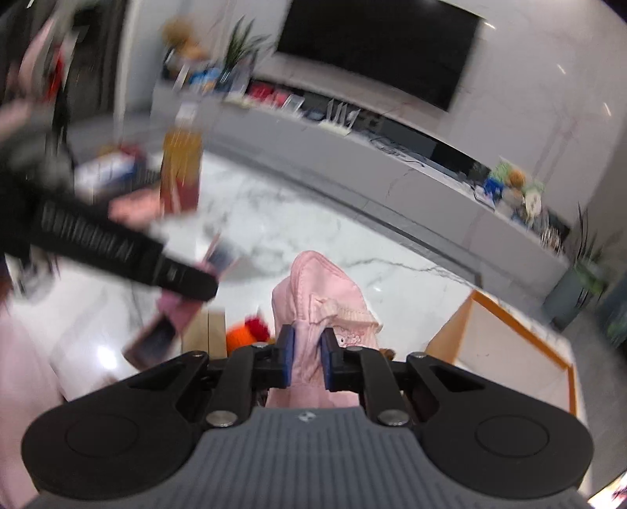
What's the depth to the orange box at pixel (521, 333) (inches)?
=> Close to 12.2 in.
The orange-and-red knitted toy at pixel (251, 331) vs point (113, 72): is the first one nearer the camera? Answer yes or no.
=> Yes.
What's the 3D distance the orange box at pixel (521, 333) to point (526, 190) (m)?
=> That's roughly 1.605 m.
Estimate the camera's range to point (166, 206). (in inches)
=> The depth is 17.9 in.
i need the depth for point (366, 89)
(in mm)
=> The depth is 1575 mm.
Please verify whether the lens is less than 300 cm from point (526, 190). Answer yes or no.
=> Yes.
